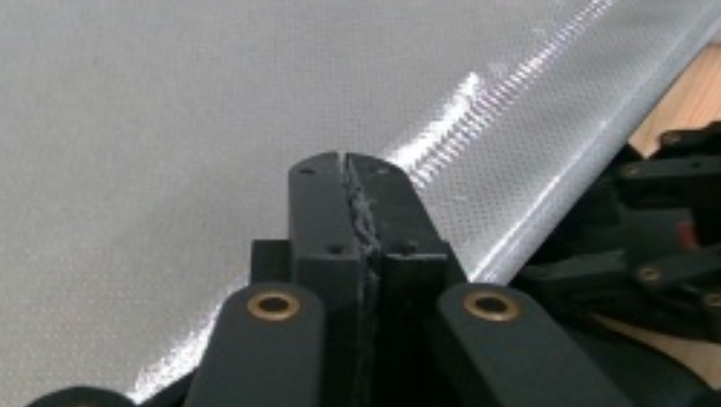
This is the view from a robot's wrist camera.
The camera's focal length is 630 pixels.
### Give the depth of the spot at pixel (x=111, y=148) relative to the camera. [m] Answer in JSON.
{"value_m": 0.18}

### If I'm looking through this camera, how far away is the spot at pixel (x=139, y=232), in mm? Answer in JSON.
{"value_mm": 172}

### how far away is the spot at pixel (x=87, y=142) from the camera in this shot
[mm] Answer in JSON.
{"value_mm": 180}

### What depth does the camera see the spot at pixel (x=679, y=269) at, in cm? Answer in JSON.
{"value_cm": 24}

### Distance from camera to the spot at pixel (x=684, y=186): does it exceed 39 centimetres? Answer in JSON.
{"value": false}

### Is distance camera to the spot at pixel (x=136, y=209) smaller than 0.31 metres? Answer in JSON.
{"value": true}

